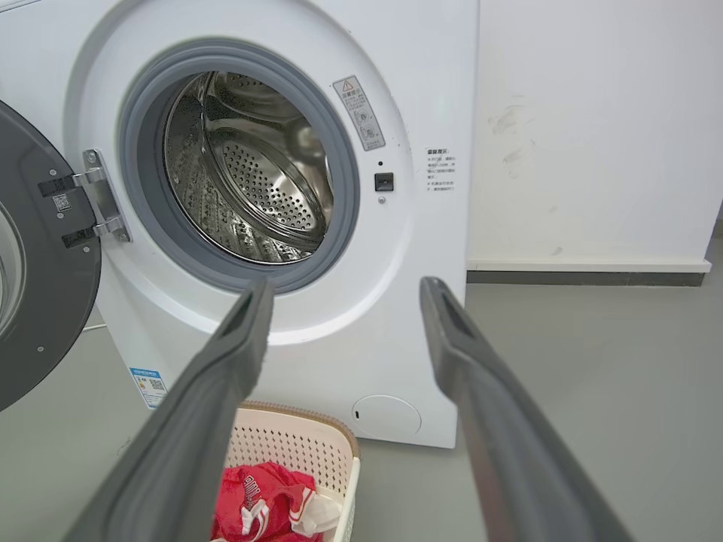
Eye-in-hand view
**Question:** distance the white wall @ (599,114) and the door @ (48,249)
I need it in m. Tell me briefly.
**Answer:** The Euclidean distance from the white wall @ (599,114) to the door @ (48,249) measures 1.109m.

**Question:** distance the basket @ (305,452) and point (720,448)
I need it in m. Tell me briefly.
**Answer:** The Euclidean distance from the basket @ (305,452) to point (720,448) measures 0.694m.

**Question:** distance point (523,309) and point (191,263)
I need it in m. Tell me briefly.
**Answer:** The Euclidean distance from point (523,309) to point (191,263) measures 0.831m.

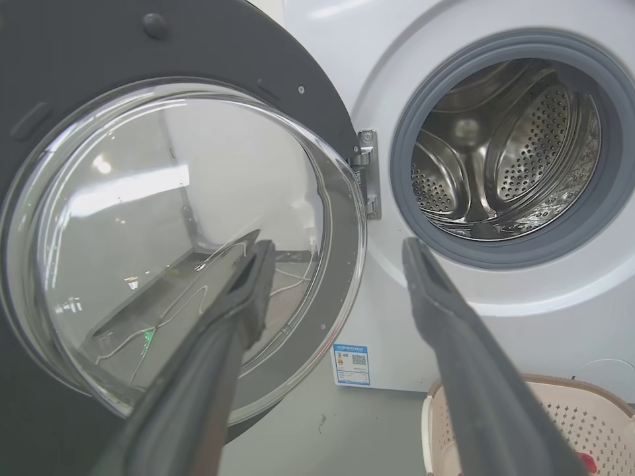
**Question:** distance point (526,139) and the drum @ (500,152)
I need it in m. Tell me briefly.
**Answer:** The Euclidean distance from point (526,139) to the drum @ (500,152) measures 0.063m.

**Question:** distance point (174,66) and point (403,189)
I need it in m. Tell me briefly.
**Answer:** The Euclidean distance from point (174,66) to point (403,189) measures 0.347m.

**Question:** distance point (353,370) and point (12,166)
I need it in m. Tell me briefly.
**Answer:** The Euclidean distance from point (353,370) to point (12,166) measures 0.623m.

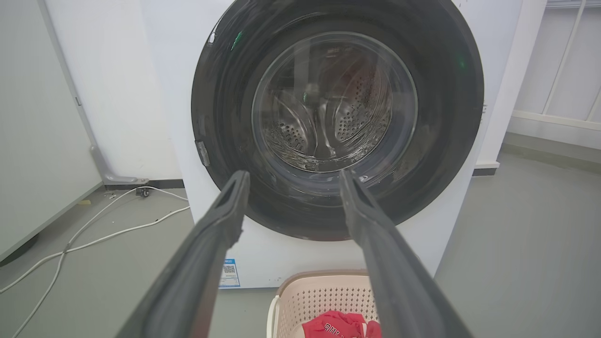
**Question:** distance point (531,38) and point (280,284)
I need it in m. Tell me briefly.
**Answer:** The Euclidean distance from point (531,38) to point (280,284) measures 1.364m.

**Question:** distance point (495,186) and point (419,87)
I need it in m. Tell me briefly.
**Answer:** The Euclidean distance from point (495,186) to point (419,87) measures 1.050m.

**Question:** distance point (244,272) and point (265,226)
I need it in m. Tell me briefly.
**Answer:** The Euclidean distance from point (244,272) to point (265,226) measures 0.197m.

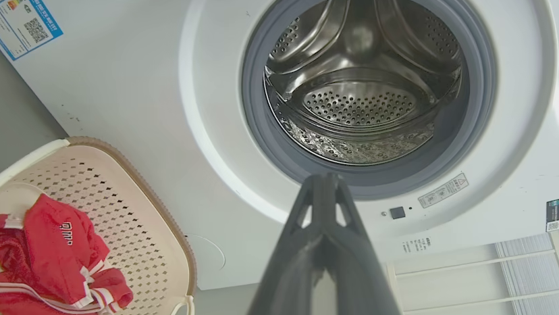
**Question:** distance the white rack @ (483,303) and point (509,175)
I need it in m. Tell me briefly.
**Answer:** The Euclidean distance from the white rack @ (483,303) to point (509,175) measures 1.819m.

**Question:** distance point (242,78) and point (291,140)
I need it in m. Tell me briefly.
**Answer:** The Euclidean distance from point (242,78) to point (291,140) measures 0.128m.

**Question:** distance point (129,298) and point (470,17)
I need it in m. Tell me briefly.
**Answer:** The Euclidean distance from point (129,298) to point (470,17) measures 0.575m.

